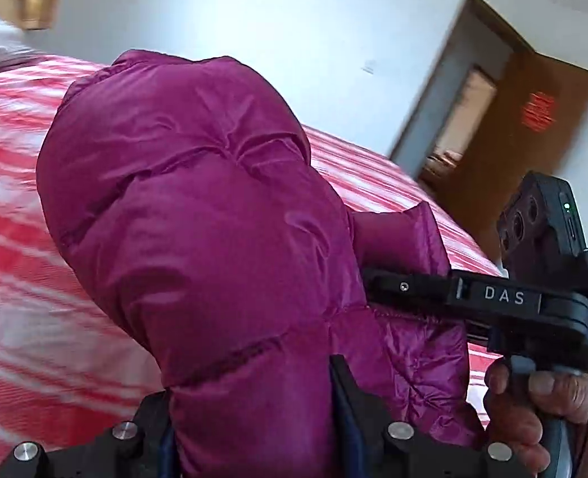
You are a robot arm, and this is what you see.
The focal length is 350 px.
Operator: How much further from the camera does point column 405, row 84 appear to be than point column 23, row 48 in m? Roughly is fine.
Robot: 1.5 m
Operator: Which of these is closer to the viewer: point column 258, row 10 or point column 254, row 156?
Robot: point column 254, row 156
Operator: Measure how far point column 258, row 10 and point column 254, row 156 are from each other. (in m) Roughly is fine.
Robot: 2.2 m
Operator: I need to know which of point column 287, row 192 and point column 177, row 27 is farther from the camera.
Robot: point column 177, row 27
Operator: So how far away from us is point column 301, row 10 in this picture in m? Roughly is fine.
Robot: 1.8 m
